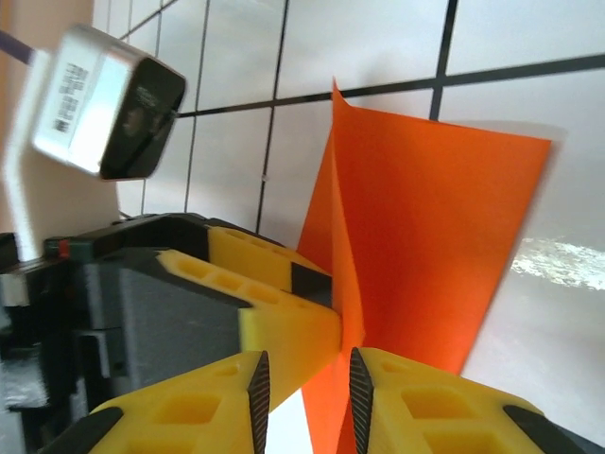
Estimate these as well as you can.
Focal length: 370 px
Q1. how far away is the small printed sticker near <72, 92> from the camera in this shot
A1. 11.2 cm

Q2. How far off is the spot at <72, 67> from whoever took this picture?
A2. 11.1 cm

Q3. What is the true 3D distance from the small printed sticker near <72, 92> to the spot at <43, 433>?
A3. 10.3 cm

